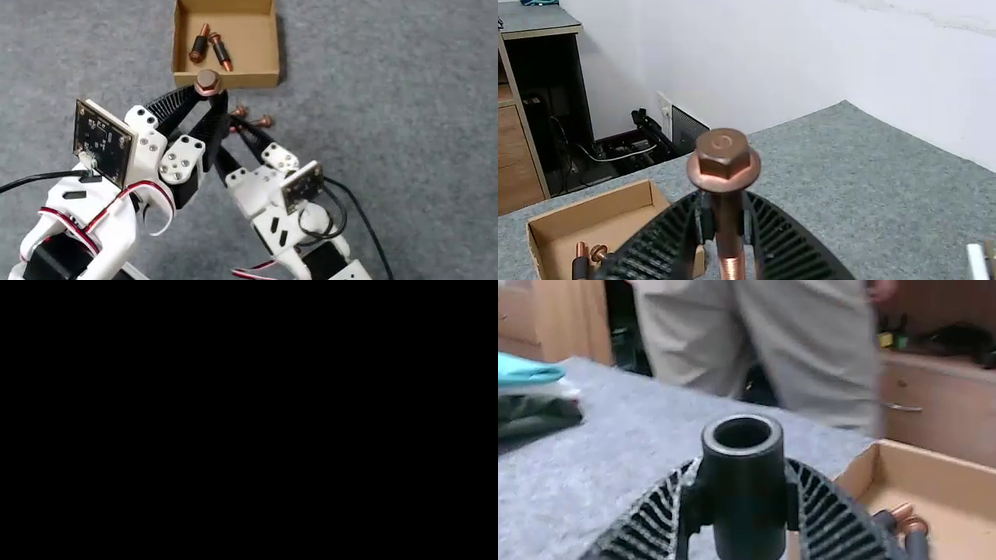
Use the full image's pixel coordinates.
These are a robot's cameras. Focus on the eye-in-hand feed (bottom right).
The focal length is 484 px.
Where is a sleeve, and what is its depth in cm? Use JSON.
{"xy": [742, 491], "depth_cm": 11.6}
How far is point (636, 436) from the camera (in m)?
0.488
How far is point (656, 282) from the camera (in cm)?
78.5
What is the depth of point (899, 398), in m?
1.004
